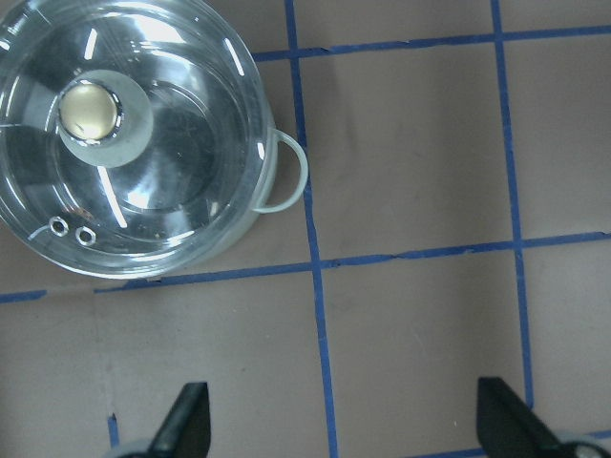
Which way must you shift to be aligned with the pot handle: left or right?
left
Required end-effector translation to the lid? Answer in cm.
13.2 cm to the left; 11.6 cm up; 16.5 cm forward
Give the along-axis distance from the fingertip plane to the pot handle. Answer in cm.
around 23.0 cm
